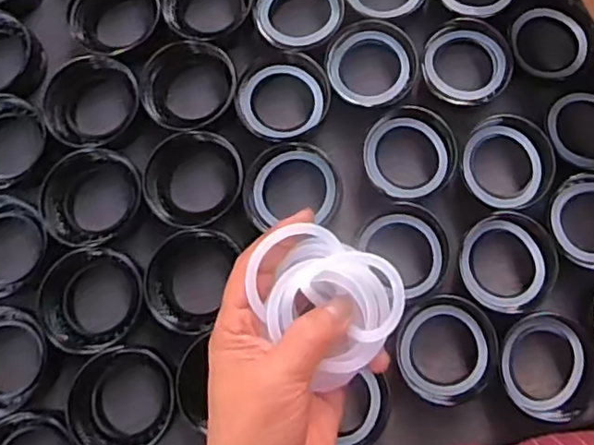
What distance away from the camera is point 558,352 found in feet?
1.386

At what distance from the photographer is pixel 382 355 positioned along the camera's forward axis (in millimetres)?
320

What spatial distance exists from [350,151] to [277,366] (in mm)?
193

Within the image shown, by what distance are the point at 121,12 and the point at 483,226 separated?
319 millimetres

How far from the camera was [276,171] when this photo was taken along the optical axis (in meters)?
0.456

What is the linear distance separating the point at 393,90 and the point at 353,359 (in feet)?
0.673

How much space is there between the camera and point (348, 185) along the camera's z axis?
17.61 inches

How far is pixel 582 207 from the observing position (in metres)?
0.426

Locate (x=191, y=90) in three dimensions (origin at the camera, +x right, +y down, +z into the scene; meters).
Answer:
(-0.075, -0.102, 0.468)

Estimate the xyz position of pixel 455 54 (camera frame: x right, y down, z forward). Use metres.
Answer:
(0.127, -0.134, 0.455)

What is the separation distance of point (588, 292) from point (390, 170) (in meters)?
0.164

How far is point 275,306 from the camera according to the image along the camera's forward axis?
33.0 cm

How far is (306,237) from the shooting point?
324mm

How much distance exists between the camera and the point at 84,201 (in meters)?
0.479

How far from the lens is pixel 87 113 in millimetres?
479

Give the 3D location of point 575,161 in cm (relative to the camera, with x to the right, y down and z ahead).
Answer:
(20.8, -4.5, 42.2)

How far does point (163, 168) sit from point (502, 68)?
25.8 cm
